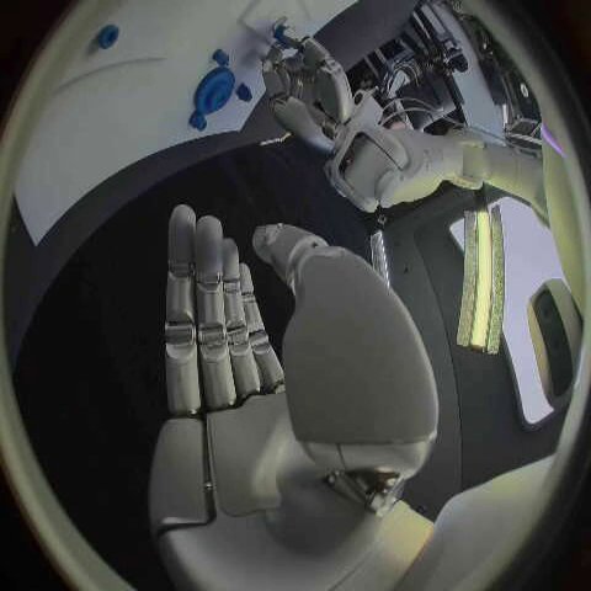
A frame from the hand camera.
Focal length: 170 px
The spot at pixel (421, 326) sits 1.32 m from the camera.
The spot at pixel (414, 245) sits 1.81 m from the camera.
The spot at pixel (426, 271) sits 1.52 m from the camera.
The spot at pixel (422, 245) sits 1.70 m from the camera.
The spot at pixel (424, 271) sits 1.55 m from the camera.
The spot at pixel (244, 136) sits 0.36 m from the camera.
